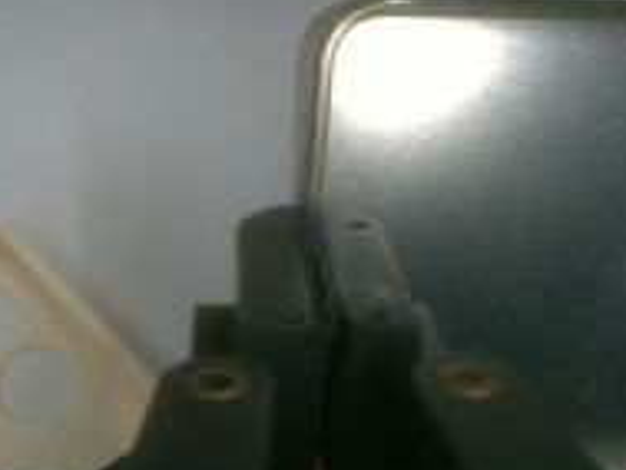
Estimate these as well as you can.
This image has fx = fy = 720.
So how far away from us is the spot at pixel <581, 206> in this picture?
a) 47 mm
b) 492 mm
c) 226 mm
d) 103 mm
d
What's the straight distance from the spot at pixel <173, 239> over to the spot at pixel <296, 1>?
a) 142 mm
b) 215 mm
c) 327 mm
d) 93 mm
d
Say which is more distant from the camera: the spot at pixel <14, 408> or the spot at pixel <319, 230>.
a) the spot at pixel <319, 230>
b) the spot at pixel <14, 408>
b
Of the two, the spot at pixel <296, 1> and the spot at pixel <84, 157>, which is closest to the camera?
a) the spot at pixel <84, 157>
b) the spot at pixel <296, 1>
a
In this image, which is closer: the spot at pixel <14, 465> or the spot at pixel <173, 239>?
a) the spot at pixel <173, 239>
b) the spot at pixel <14, 465>
b
distance from the spot at pixel <14, 408> to the spot at pixel <14, 465>?
a) 13 mm
b) 24 mm
a
